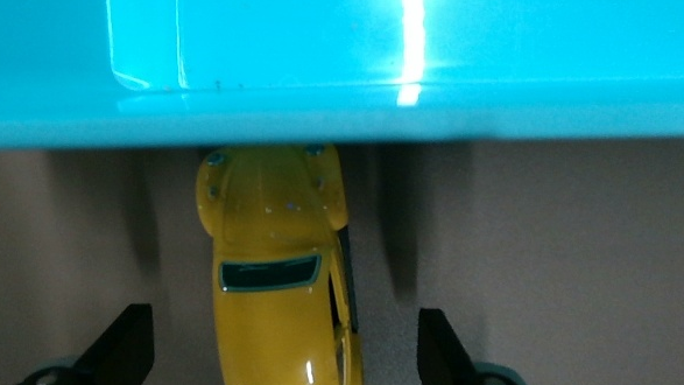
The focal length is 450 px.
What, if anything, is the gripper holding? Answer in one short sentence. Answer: The gripper isn't holding anything.
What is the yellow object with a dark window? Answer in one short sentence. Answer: It is a toy car.
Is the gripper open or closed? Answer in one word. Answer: Open
